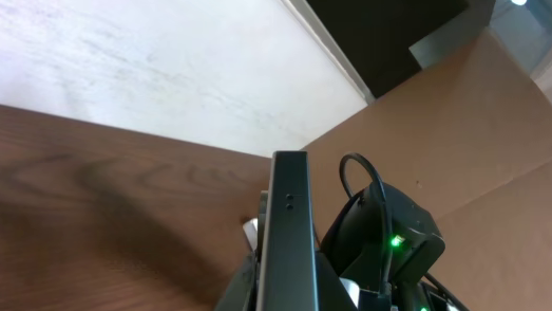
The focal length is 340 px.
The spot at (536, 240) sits 83.6 cm from the camera.
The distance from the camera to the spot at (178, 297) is 52.5 cm.
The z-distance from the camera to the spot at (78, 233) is 44.9 cm.
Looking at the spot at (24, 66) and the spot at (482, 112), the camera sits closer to the spot at (24, 66).
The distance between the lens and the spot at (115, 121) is 59.8 cm.
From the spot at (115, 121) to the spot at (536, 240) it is 100.9 cm.
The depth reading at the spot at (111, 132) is 59.7 cm.
